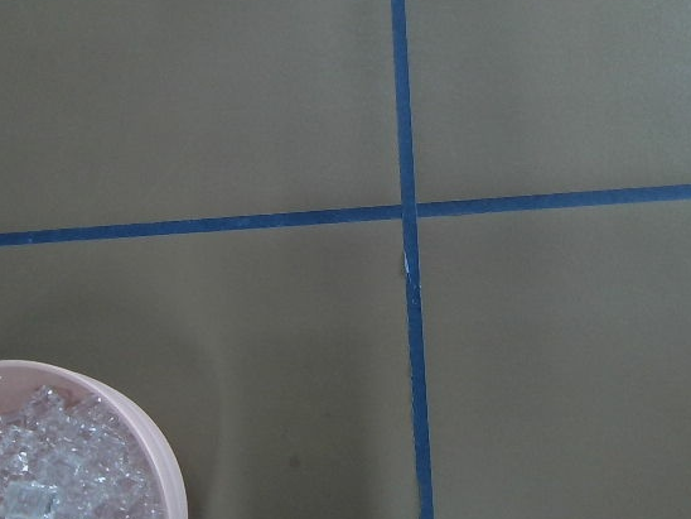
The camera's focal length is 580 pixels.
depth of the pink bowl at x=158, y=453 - 13 inches
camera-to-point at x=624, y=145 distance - 16 inches
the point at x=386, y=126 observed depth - 17 inches
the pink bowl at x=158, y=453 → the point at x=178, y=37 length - 12 inches
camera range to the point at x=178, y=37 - 18 inches
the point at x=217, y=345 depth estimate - 16 inches
